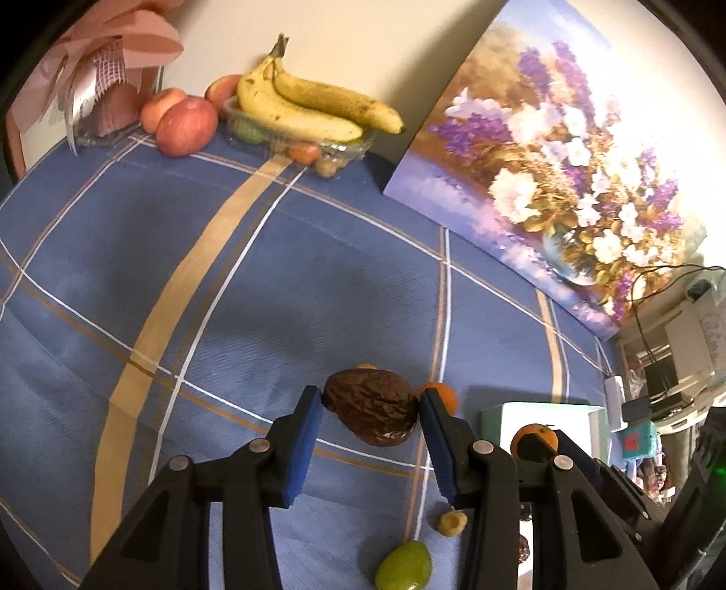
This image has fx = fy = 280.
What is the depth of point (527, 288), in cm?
38.5
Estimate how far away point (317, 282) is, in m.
0.234
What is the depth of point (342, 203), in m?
0.292
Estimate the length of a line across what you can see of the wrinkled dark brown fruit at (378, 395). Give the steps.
Real span: about 3.1 cm
Edges: (349, 428), (398, 375)
Span in the image = sqrt((398 - 349)^2 + (428 - 375)^2) = 72 px
